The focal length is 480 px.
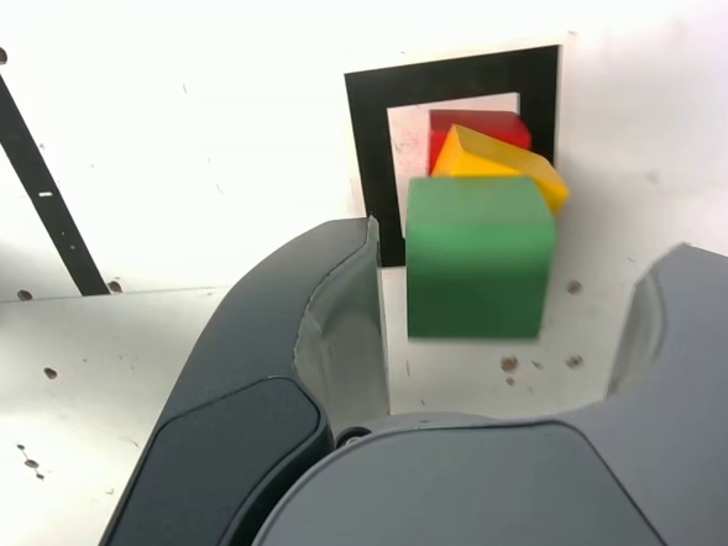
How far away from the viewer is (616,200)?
0.242 m

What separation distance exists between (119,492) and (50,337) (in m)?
0.166

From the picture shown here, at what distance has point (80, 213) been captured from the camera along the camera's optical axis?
277 mm

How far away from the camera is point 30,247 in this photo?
293 mm

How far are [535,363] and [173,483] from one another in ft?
0.896

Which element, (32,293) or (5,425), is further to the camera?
(5,425)

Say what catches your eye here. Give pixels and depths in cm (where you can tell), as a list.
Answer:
- slightly blurred green cube [478, 256]
- red cube [461, 120]
- yellow cube [499, 166]: 15.8 cm

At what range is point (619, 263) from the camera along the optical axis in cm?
25.9

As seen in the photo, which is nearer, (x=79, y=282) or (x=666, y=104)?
(x=666, y=104)

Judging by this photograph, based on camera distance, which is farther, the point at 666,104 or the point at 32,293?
the point at 32,293

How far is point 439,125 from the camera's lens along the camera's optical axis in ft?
0.673

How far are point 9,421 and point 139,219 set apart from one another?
236 mm

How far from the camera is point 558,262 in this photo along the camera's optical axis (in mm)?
263

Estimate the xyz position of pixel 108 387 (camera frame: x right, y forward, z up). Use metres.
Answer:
(-0.184, 0.349, -0.082)

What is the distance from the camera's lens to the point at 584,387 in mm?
305

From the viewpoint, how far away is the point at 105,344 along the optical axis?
1.075 ft

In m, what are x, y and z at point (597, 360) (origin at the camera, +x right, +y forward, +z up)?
(0.144, 0.293, -0.054)

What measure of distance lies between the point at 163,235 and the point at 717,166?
11.52 inches
